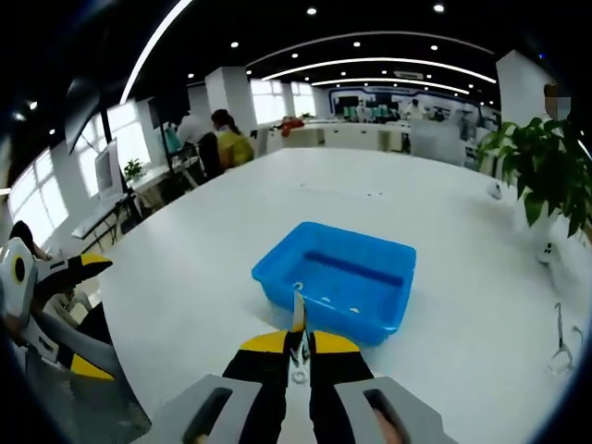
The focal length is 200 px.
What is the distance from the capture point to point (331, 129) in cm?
243.0

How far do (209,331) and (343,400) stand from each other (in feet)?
0.73

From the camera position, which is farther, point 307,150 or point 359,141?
point 359,141

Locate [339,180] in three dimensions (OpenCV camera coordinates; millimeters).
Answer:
(124, -165, 565)

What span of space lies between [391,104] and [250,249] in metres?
5.65

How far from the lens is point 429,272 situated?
24.1cm

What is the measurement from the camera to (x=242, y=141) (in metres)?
1.69

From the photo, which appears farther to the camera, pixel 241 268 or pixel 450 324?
pixel 241 268

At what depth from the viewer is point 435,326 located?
17.2 centimetres

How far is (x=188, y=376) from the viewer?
6.11 inches

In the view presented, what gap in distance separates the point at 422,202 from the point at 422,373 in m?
0.40

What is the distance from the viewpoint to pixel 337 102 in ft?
14.95

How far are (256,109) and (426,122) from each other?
15.624 ft

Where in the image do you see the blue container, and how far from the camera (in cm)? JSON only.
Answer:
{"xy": [366, 323], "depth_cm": 15.3}

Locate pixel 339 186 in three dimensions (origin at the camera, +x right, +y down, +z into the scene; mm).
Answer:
(113, -138, 531)

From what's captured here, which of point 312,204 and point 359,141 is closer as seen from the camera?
point 312,204

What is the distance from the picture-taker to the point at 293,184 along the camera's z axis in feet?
1.91

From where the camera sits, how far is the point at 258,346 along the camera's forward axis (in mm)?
79
